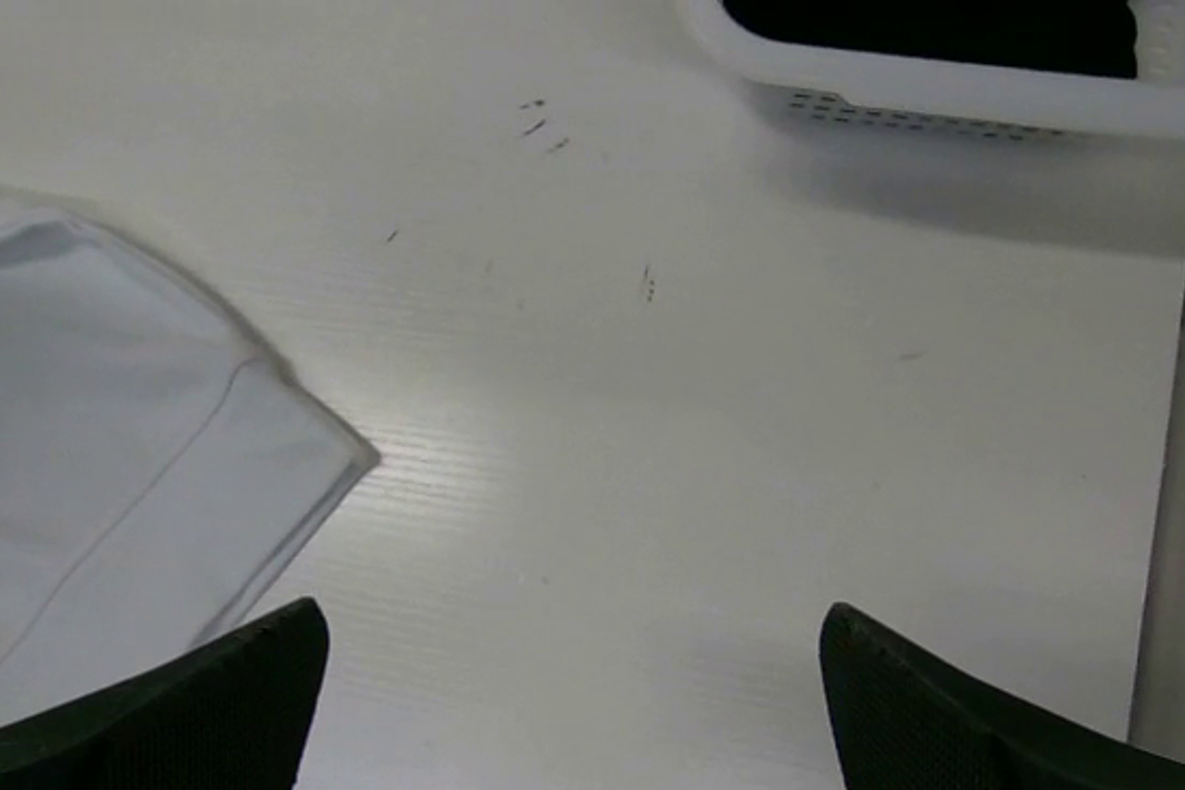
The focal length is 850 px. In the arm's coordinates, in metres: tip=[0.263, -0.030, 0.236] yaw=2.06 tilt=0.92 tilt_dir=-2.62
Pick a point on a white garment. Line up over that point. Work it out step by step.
White garment: at (113, 462)
Where the gripper would land: (618, 579)
Offset right in the picture ≈ -0.231 m
Offset up in the picture ≈ 0.052 m
Picture right, in the arm's axes = (cos(yaw), sin(yaw)) = (cos(2.06), sin(2.06)) = (-0.470, 0.883)
Picture up, in the arm's axes = (-sin(yaw), cos(yaw)) = (-0.883, -0.470)
Move = offset right · picture right + offset up · picture up = -0.231 · (-0.470, 0.883) + 0.052 · (-0.883, -0.470) = (0.063, -0.228) m
Target = tip + move = (0.263, -0.030) + (0.063, -0.228) = (0.326, -0.258) m
Length of the move = √(0.063² + (-0.228)²) = 0.237 m
Lined up to begin with (within 0.02 m)? 0.237 ≥ 0.02, so no
